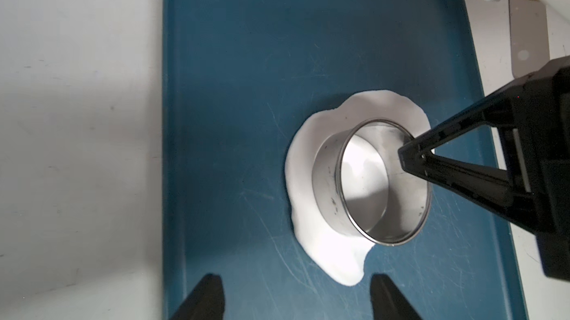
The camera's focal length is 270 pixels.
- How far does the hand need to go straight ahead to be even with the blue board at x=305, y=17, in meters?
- 0.157 m.
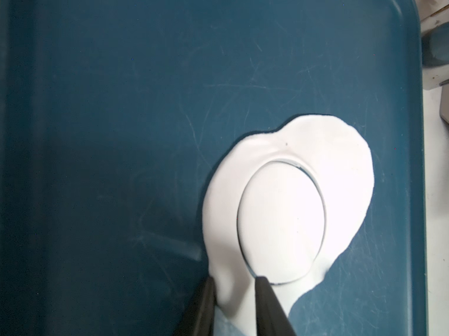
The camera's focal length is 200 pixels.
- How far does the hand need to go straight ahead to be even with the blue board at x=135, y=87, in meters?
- 0.031 m.
